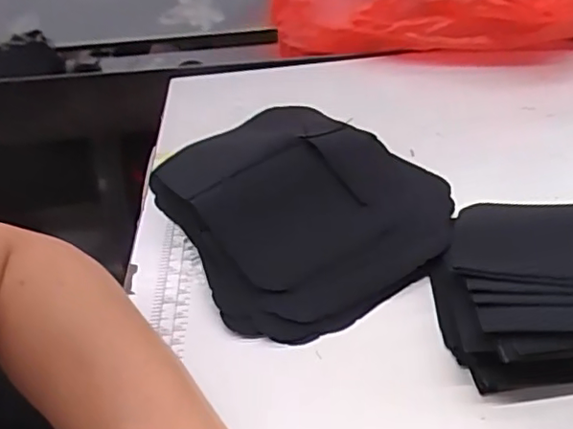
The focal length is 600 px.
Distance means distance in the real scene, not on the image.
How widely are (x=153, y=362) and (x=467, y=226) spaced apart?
0.222 m

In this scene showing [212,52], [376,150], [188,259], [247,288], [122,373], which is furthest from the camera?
[212,52]

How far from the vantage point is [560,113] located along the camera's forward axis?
48.7cm

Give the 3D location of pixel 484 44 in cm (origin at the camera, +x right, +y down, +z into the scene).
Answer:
(17.9, -15.4, 54.3)

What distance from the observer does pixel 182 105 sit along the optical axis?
57.1 centimetres

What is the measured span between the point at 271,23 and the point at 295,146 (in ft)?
1.105

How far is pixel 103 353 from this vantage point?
0.277 metres

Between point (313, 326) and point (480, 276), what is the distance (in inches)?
3.83

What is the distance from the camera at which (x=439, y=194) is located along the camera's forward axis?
427mm

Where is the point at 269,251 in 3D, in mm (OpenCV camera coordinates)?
(-10, 23, 375)

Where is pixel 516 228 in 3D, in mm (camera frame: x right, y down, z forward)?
(141, 8, 367)

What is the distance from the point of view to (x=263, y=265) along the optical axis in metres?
0.368

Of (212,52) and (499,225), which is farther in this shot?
(212,52)

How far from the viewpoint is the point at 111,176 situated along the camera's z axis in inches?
32.98

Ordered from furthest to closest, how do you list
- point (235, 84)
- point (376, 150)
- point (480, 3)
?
1. point (235, 84)
2. point (480, 3)
3. point (376, 150)

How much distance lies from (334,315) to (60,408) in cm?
15.3

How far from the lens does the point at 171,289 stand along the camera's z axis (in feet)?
1.254

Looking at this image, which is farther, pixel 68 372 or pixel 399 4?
pixel 399 4

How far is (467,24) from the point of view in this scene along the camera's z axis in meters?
0.540

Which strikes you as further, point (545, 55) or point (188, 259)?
point (545, 55)

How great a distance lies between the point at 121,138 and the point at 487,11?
429 millimetres

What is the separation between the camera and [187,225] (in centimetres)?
41.3

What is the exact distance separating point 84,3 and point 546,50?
2.171 feet
